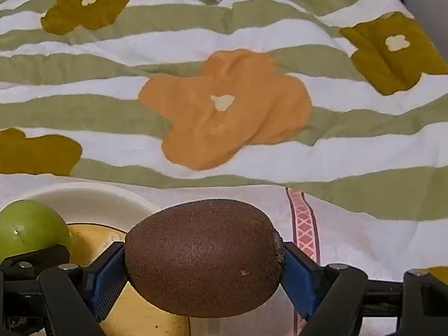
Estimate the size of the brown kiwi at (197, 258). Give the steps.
Actual size ≈ 5.6 cm
Edge pixels: (125, 258), (281, 258)
Size in pixels = 281 − 125 = 156 px
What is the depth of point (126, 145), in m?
0.548
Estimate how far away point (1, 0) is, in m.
0.931
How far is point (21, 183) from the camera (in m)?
0.318
